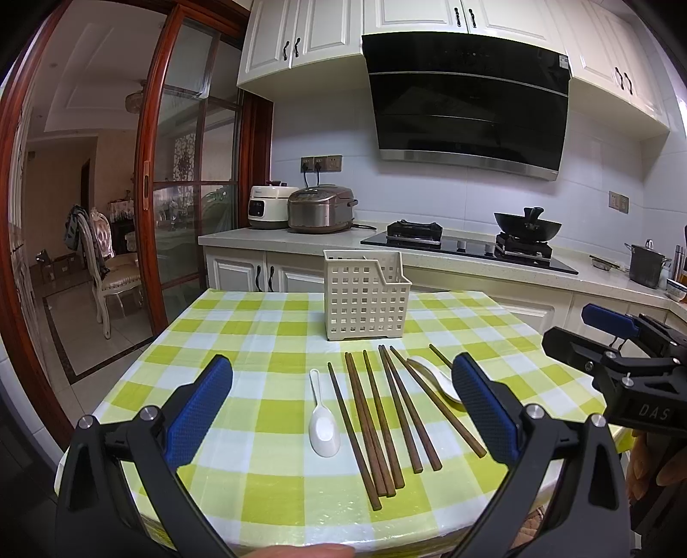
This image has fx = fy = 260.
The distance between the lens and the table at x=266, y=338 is 18.0 inches.
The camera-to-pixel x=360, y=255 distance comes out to 19.7 inches.
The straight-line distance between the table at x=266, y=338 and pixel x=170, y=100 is 50.3 inches.
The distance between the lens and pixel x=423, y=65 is 30.9 inches.
